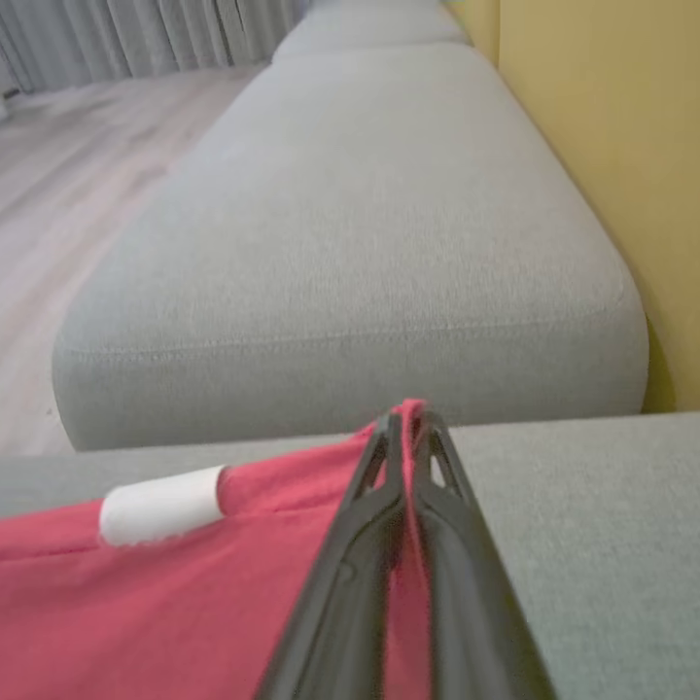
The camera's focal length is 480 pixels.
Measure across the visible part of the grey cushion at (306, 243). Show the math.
True size ≈ 49.7 cm
Edges: (106, 257), (598, 224)
Size in pixels = sqrt((598 - 106)^2 + (257 - 224)^2) = 493 px
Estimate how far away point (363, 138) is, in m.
0.623
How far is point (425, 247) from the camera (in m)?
0.433
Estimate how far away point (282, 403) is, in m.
0.406
